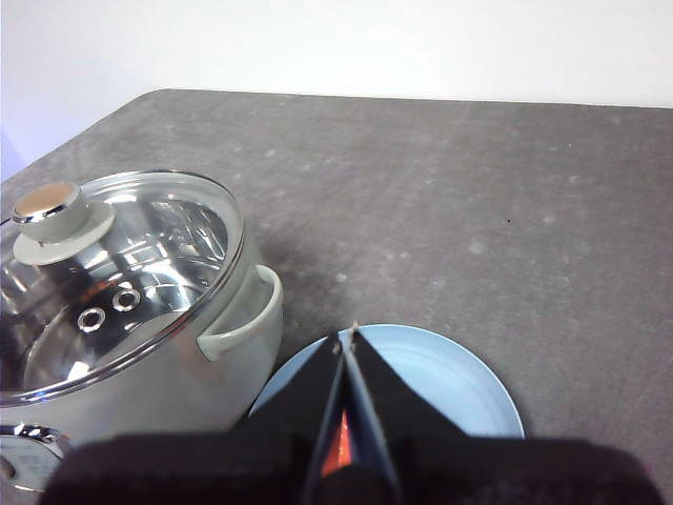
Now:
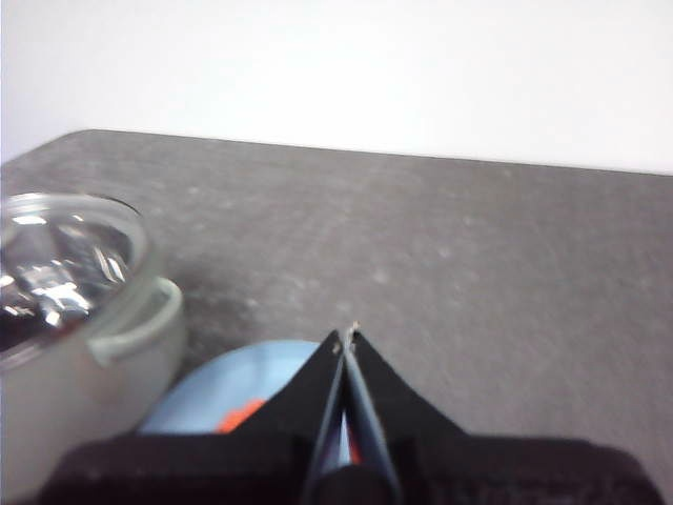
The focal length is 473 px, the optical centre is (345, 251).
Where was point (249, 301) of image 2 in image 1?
[339, 275]
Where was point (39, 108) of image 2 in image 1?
[112, 69]
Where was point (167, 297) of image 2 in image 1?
[266, 284]
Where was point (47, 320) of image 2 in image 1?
[147, 295]
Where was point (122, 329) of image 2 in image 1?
[227, 322]
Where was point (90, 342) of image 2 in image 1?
[200, 339]
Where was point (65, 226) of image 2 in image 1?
[157, 203]
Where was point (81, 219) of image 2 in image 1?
[172, 197]
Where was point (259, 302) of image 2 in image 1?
[348, 277]
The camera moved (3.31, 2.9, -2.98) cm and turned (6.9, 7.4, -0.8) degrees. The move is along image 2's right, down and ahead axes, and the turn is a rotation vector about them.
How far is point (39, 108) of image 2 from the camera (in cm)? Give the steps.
Match in image 1: (112, 69)
Lens distortion: small
Without the rotation = (112, 69) rotated by (-6.9, -7.4, 0.8) degrees = (44, 117)
Parallax in y = 117 - 108 = 9 px, too small to triangulate
Estimated depth ~ 103.2 cm
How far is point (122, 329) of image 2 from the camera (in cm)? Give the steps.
Match in image 1: (227, 322)
Lens distortion: small
Without the rotation = (227, 322) rotated by (-6.9, -7.4, 0.8) degrees = (154, 384)
Parallax in y = 384 - 329 = 55 px
Pixels from centre = 384 - 251 = 133 px
Depth = (focal length * move down - pixels from centre * move ahead) / parallax = (473 * 2.9 - 133 * (-2.98)) / 55 = (1371.7 - (-396.34)) / 55 = 1768.04 / 55 = 32.1 cm
